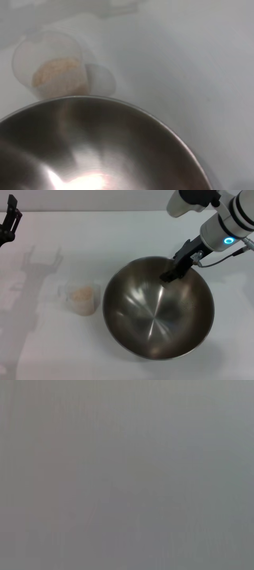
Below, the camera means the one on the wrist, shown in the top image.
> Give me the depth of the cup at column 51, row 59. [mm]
approximately 261 mm
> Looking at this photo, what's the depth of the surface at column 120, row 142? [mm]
approximately 243 mm
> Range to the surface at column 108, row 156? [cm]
approximately 24.7 cm
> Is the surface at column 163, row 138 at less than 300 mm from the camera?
yes
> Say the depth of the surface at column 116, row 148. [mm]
approximately 244 mm
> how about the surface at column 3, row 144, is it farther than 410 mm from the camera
no
